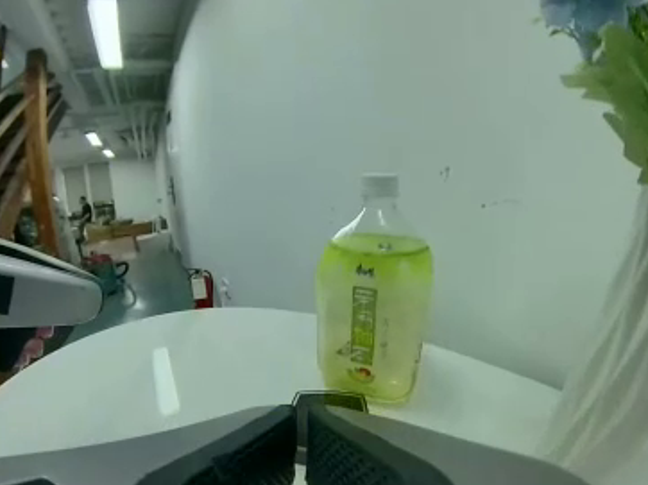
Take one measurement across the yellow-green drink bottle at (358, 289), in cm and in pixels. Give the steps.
Real size ≈ 9.6 cm
Edge pixels: (315, 289), (432, 289)
Apparent size = 432 − 315 = 117 px
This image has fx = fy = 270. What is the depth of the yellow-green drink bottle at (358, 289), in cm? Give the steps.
Distance = focal length × real size ÷ apparent size = 270 × 9.6 ÷ 117 = 22.2 cm
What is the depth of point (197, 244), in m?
2.044
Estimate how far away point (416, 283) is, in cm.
19.5
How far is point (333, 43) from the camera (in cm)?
42.1
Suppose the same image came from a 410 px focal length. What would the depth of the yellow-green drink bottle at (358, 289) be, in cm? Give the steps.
Distance = focal length × real size ÷ apparent size = 410 × 9.6 ÷ 117 = 33.6 cm
